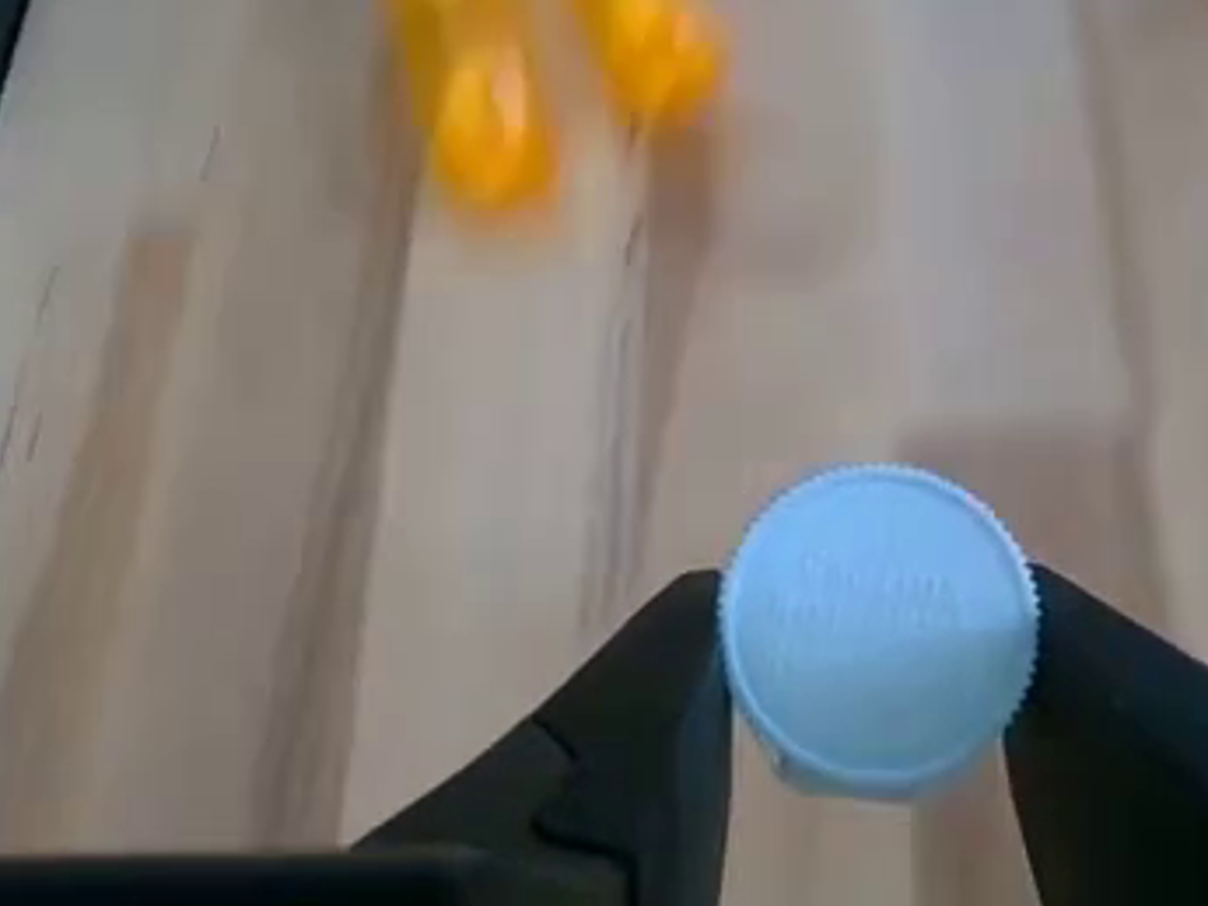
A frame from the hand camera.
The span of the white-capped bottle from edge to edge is 25 mm.
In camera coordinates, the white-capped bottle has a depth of 88 mm.
